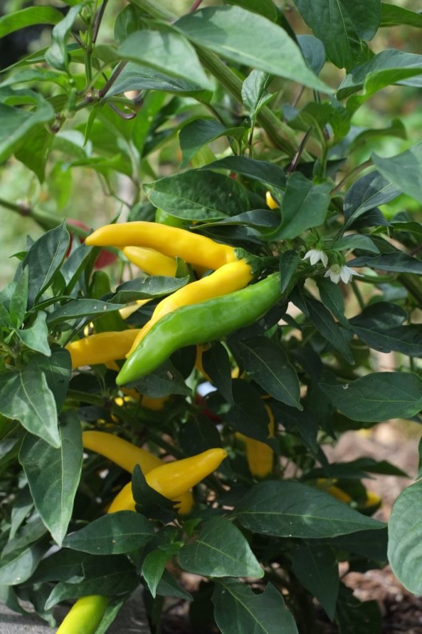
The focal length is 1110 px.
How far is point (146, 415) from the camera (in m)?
0.74
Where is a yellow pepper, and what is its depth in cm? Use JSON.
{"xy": [164, 242], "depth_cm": 65.0}
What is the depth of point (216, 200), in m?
0.63
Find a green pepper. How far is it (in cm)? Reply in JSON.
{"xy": [200, 325], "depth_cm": 59.3}
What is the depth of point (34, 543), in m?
0.71
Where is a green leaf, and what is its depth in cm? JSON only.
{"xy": [249, 42], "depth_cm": 51.6}
